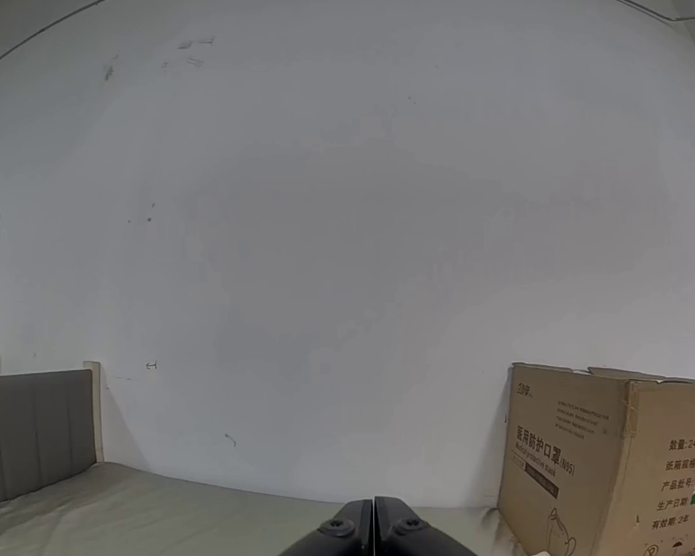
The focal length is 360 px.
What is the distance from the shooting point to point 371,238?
3.876 feet

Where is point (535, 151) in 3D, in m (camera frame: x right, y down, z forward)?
(0.674, -0.496, 1.189)

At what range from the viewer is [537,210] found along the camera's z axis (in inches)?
45.15

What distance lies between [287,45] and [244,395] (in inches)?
55.79

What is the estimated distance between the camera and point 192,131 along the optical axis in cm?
134.1

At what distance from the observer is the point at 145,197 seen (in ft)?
4.285

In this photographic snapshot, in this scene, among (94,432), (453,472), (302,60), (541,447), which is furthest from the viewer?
(302,60)

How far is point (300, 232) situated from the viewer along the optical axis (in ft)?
3.964

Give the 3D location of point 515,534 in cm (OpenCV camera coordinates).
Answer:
(47.2, 71.2, 76.7)

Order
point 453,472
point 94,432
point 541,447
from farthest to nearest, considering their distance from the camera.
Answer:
point 94,432
point 453,472
point 541,447

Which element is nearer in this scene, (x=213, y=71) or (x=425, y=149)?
(x=425, y=149)

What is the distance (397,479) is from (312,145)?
1.179 meters

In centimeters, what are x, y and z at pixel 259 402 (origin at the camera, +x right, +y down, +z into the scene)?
(-29.3, 39.7, 111.5)

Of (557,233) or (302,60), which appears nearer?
(557,233)

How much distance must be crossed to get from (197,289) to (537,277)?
3.794 feet

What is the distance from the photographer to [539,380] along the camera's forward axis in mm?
845

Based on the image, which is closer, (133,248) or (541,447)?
(541,447)

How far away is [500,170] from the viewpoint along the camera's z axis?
1187 millimetres

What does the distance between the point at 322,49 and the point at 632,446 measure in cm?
166.0

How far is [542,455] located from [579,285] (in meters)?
0.632

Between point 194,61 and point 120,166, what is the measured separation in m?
0.573

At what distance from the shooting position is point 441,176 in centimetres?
120.2

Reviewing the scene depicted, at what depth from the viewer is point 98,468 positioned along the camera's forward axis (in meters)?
1.015
